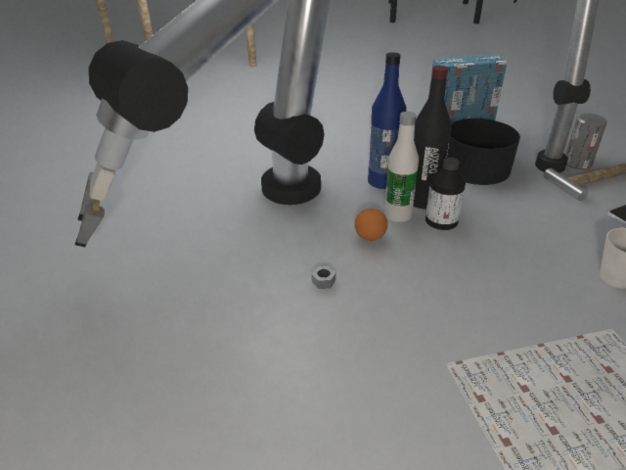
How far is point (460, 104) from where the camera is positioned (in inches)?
51.57

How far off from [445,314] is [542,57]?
1.50 meters

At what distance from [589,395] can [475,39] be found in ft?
5.86

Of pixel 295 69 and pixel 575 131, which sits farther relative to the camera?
pixel 575 131

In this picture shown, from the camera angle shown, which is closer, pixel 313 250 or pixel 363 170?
pixel 313 250

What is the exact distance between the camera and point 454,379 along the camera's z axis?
2.558 feet

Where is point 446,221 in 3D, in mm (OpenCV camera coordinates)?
(276, -27, 1074)

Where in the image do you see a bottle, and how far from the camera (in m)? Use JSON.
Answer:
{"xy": [445, 196], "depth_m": 1.039}

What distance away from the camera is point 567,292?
0.93m

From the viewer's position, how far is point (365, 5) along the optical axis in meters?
2.68

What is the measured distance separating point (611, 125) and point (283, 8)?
1761 millimetres

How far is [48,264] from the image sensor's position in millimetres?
1012

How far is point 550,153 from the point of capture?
125.5 cm

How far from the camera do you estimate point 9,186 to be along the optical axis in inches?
49.42

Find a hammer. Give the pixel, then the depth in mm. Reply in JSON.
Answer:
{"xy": [582, 179], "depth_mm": 1204}

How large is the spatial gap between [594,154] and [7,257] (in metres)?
1.33

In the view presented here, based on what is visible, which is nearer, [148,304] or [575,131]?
[148,304]

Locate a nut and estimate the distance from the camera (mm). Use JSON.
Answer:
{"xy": [323, 281], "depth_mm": 935}

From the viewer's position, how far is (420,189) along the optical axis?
3.697ft

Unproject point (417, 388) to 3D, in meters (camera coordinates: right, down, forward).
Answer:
(0.154, 0.226, 0.768)
